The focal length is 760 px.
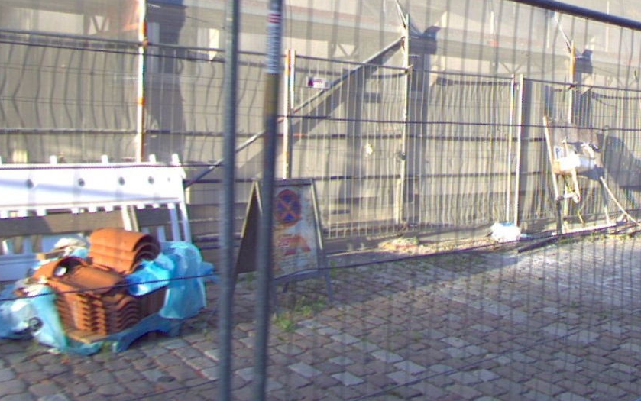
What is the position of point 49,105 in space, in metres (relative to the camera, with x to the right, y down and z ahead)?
(-2.78, -0.95, 8.02)

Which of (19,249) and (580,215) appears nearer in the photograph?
(19,249)

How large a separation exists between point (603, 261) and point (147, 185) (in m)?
4.89

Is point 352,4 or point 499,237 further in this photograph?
point 352,4

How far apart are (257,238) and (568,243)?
4753 mm

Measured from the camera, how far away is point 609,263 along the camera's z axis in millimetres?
8030

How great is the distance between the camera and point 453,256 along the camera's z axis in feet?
25.5

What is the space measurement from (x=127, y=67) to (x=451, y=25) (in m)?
3.89

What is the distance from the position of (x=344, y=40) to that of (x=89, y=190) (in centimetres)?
469

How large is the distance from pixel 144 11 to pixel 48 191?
1645mm

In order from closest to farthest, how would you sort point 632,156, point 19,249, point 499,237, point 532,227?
point 19,249 → point 499,237 → point 532,227 → point 632,156

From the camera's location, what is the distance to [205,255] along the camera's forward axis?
7287 millimetres

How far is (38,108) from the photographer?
7.96 m

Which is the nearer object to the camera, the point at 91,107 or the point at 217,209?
the point at 217,209

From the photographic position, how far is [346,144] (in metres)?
10.3

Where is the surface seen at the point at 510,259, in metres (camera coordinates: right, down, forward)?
(2.06, 0.61, 8.12)

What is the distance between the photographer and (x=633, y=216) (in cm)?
1092

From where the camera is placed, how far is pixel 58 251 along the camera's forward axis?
541 cm

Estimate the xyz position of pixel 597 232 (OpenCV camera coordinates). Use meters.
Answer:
(3.63, 0.41, 9.75)

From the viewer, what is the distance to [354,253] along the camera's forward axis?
7798 mm

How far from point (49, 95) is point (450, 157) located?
19.2ft

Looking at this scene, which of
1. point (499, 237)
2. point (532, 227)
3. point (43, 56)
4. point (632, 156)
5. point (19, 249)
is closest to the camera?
point (19, 249)

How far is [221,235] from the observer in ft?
23.5
